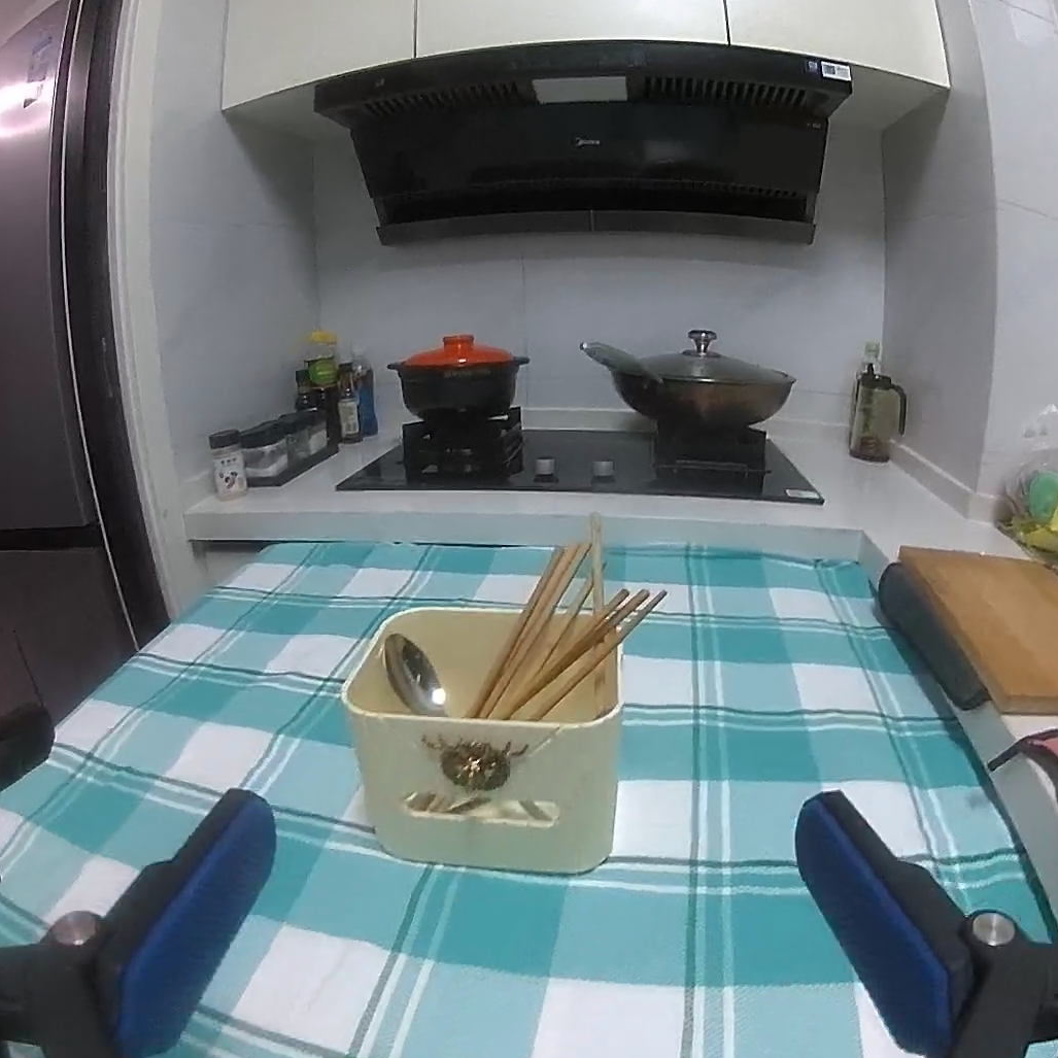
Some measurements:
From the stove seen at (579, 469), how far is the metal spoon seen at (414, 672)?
0.650 m
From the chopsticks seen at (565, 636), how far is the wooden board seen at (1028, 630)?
0.445 m
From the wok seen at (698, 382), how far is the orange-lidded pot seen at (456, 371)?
0.391 m
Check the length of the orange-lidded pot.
0.206 m
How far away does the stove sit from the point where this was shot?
0.998 m
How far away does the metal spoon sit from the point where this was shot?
0.424 m
